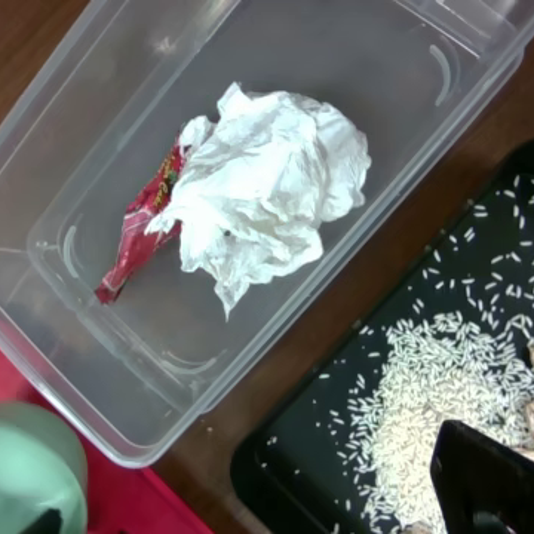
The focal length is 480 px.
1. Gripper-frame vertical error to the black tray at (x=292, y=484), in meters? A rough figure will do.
0.19 m down.
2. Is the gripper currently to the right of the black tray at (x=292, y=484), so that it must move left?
No.
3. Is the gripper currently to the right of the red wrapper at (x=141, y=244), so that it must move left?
Yes.
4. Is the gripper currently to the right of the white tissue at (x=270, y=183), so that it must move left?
No.
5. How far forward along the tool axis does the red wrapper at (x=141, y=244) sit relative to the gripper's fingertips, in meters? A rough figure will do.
Roughly 0.23 m.
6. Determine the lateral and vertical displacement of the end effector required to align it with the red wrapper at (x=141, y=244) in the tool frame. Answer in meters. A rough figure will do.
0.04 m to the left / 0.05 m down.
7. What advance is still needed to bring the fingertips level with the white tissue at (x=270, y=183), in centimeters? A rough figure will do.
Roughly 22 cm.
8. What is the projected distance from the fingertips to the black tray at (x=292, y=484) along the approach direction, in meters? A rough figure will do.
Roughly 0.15 m.
